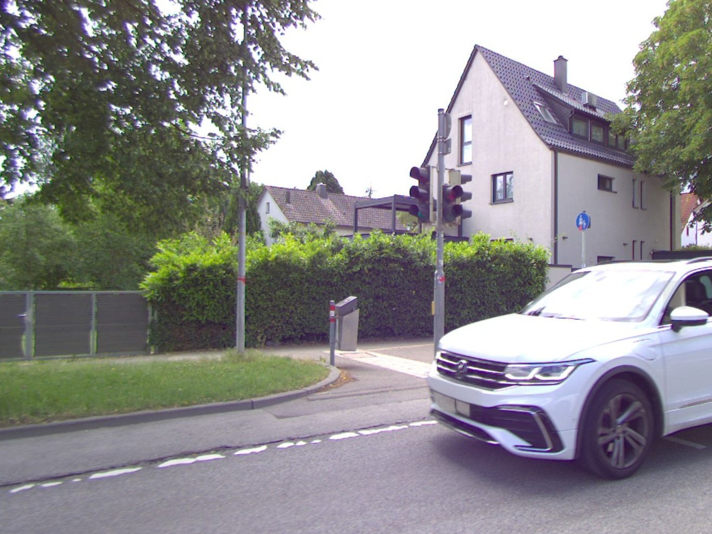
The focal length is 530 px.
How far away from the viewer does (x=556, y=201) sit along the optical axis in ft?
66.7

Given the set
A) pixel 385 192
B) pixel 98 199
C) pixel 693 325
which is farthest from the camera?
pixel 385 192

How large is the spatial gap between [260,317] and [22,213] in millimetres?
18693

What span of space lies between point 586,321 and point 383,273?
954 centimetres

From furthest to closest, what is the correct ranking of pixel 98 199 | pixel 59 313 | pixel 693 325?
pixel 59 313 → pixel 98 199 → pixel 693 325

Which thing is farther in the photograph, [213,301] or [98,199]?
[213,301]

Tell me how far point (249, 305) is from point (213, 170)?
6.09 m

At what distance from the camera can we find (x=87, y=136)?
23.1 ft

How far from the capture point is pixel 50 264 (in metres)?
27.4

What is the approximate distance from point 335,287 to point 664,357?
1043 cm

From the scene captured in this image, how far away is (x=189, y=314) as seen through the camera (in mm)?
13780

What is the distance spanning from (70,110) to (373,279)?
7.76 m

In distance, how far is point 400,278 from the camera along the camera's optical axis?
45.6ft

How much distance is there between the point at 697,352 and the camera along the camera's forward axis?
4.13 metres

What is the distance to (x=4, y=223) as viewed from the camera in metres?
31.9

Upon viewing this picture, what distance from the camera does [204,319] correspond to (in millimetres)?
14110

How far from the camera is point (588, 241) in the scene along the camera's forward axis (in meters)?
21.6

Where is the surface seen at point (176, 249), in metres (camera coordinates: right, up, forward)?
(-4.70, 0.45, 14.67)

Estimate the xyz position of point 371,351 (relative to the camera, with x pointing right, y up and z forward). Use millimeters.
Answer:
(309, -1581, 10455)

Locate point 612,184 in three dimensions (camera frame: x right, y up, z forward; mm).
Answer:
(11465, 3548, 22770)

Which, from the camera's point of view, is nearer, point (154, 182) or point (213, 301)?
point (154, 182)

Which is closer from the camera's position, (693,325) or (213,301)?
(693,325)

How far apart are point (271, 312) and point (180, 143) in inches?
246
